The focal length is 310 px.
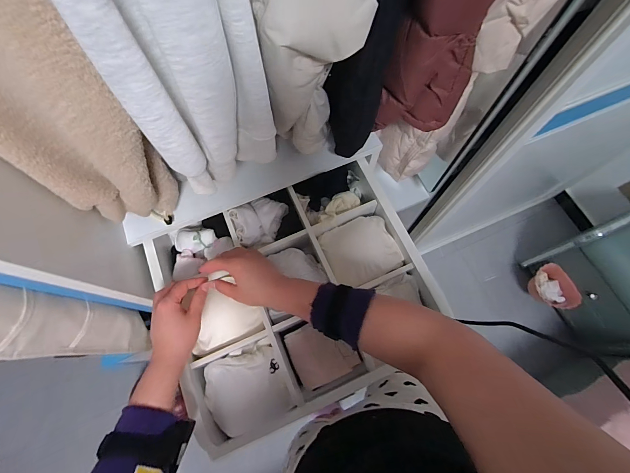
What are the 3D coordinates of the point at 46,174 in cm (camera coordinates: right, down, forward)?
(-30.7, -7.1, 34.9)

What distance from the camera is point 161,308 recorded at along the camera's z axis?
43.4 centimetres

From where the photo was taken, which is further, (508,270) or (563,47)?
(508,270)

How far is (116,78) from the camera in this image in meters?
0.241

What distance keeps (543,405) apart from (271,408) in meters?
0.386

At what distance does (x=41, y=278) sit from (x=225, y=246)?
0.284 m

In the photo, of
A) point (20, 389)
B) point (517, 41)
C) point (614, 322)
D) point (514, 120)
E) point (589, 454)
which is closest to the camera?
point (589, 454)

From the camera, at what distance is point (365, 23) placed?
0.996 ft

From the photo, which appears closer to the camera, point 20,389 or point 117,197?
point 117,197

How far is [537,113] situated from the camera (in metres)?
0.563

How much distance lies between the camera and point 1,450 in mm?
1308

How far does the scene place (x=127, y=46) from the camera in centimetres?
22.3

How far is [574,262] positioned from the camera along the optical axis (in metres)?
1.211

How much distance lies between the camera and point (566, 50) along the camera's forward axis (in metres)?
0.493

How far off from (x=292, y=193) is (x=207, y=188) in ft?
0.740

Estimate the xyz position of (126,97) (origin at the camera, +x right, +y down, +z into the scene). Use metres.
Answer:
(-0.159, -0.118, 0.259)

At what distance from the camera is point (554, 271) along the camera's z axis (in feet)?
4.180

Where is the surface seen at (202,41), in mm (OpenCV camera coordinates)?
(-91, -158, 248)

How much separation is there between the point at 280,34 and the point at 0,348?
0.433 m

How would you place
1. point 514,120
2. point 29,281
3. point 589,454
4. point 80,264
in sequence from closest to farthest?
point 589,454, point 29,281, point 80,264, point 514,120

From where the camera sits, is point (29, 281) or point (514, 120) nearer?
point (29, 281)

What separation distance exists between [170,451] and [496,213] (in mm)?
1722

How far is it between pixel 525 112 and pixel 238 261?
0.610 m
